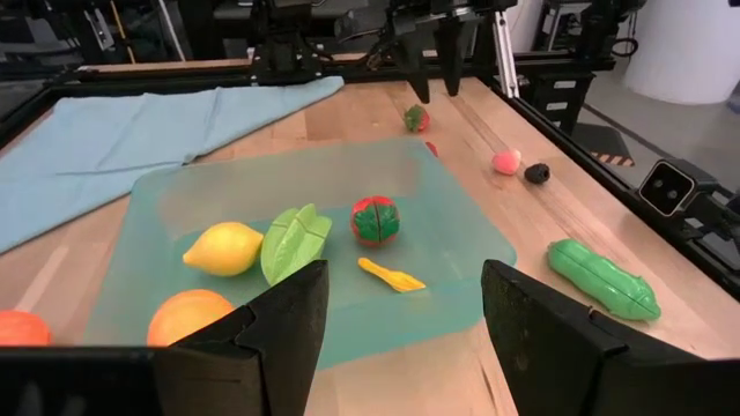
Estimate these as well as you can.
What planar move lines the claw up with the orange fruit at pixel (197, 306), no forward motion? Answer in a sentence.
Answer:
The horizontal and vertical correction to target the orange fruit at pixel (197, 306) is 4.6 in left and 3.0 in down.
Left or right: where is the yellow lemon at pixel (222, 253) relative to the jaws? Answer in a sentence.
Answer:
Measured against the claw, the yellow lemon at pixel (222, 253) lies left.
How far in front of the end effector tip, along its axis, is the yellow lemon at pixel (222, 253)? Answer in a sentence.
Answer:
Measured along the approach axis, the fingertips are short of the yellow lemon at pixel (222, 253) by 6.4 in.
How far forward of the tool tip is the orange fruit at pixel (197, 306), along the tool axis? Answer in a sentence.
Answer:
Ignoring sideways offset, the orange fruit at pixel (197, 306) is ahead of the fingertips along the gripper's pointing direction by 3.7 in.
